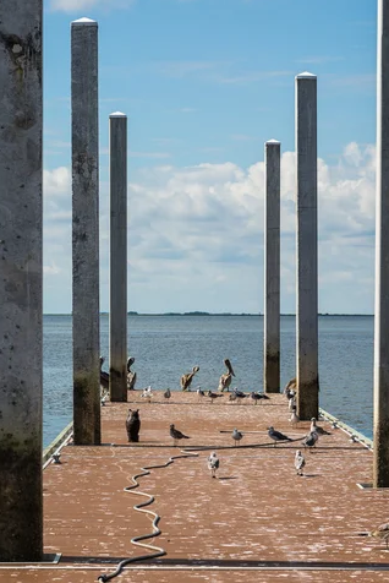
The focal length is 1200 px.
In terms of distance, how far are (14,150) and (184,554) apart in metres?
3.89

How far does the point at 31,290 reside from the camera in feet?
33.9

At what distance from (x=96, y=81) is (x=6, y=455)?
9.57 meters

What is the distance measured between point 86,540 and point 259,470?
5.77m

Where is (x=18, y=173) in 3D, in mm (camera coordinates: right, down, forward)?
(-1503, -1011, 10310)

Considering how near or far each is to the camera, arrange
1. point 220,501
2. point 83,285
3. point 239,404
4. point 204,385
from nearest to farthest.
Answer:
point 220,501 < point 83,285 < point 239,404 < point 204,385

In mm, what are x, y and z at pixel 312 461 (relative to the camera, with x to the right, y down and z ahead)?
(1768, 2538, 17975)

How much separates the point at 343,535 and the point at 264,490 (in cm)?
320

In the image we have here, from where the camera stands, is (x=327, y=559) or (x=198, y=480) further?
(x=198, y=480)

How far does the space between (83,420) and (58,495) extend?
5359 millimetres

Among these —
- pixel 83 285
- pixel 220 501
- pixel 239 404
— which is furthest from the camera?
pixel 239 404

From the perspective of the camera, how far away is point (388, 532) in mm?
11060

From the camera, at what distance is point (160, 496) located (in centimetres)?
1426

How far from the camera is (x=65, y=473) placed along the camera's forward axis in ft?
53.5

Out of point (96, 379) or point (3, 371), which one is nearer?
point (3, 371)

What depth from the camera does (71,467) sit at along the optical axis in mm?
16986

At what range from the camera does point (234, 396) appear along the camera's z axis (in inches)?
1180

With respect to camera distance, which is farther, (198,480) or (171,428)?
(171,428)

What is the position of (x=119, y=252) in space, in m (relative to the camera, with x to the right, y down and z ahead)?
(-1.73, -0.89, 27.67)

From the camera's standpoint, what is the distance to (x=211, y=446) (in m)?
19.9

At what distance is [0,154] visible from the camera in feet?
33.9

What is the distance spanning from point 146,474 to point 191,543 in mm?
4955

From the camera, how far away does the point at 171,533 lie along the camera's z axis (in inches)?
466
